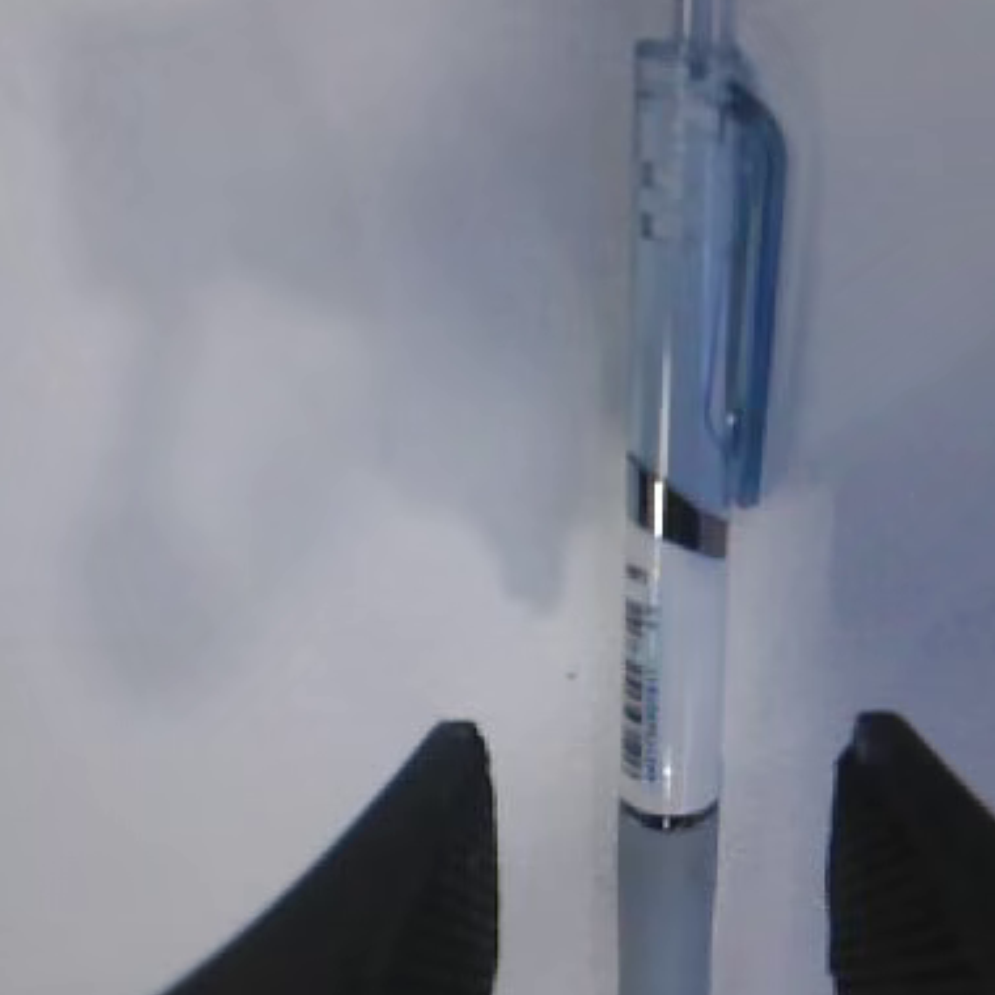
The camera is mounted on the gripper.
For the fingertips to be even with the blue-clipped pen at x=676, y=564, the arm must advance 0.022 meters.
